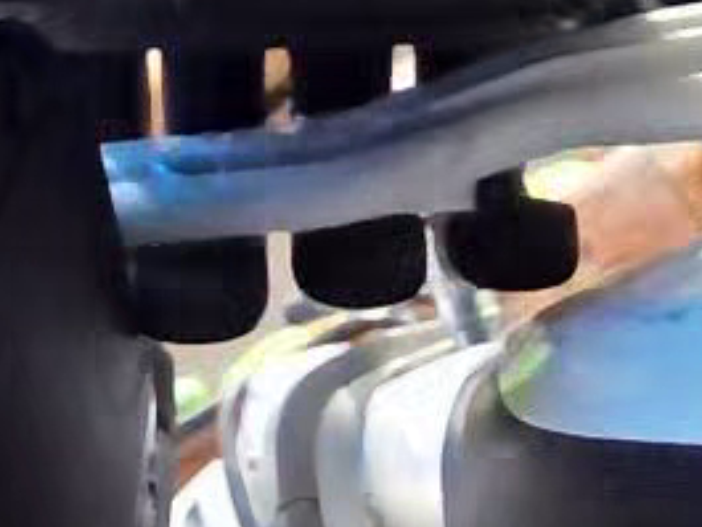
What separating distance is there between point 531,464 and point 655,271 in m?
0.028

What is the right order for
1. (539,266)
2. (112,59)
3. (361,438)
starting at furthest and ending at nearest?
(361,438) > (539,266) > (112,59)

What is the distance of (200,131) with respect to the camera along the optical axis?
3.88 inches

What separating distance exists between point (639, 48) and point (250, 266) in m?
0.050

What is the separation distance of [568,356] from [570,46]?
0.039 meters

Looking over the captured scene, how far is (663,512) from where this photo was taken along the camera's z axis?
3.40 inches

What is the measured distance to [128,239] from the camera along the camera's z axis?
9.4 centimetres

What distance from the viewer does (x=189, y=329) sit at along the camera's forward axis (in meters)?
0.099

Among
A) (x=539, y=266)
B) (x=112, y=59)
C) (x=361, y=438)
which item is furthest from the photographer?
(x=361, y=438)

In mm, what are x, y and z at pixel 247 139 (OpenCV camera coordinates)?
(-12, -15, 94)

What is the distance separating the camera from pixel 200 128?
0.323 ft

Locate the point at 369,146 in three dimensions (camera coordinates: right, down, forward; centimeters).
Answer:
(0.2, -1.3, 9.3)

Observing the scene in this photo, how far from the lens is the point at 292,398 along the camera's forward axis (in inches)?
7.71

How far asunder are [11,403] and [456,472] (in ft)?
0.265

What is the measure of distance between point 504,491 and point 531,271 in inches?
1.19

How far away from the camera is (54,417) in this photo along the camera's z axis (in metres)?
0.072

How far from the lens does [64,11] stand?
6.4 cm

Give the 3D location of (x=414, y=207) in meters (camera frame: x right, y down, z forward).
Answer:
(0.007, -0.007, 0.096)

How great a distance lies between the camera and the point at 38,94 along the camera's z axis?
67mm

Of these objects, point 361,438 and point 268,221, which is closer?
point 268,221

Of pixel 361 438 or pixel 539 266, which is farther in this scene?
pixel 361 438
